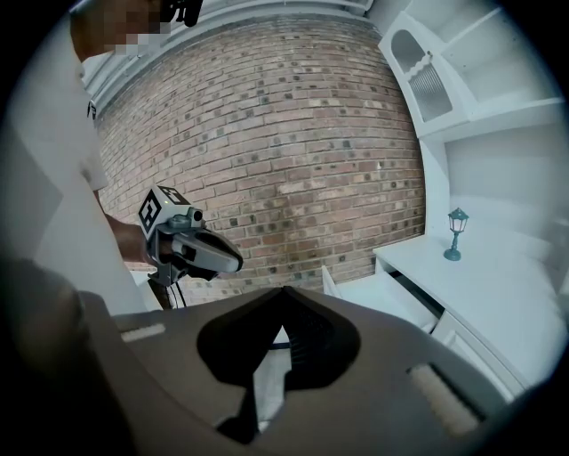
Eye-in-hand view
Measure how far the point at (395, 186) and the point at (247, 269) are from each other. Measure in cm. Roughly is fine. 96 centimetres
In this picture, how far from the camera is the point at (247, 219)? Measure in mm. 662 millimetres
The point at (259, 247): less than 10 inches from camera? No
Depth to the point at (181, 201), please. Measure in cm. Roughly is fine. 20 centimetres
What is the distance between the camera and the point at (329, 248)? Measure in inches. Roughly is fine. 27 inches
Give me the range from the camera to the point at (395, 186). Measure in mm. 618 millimetres
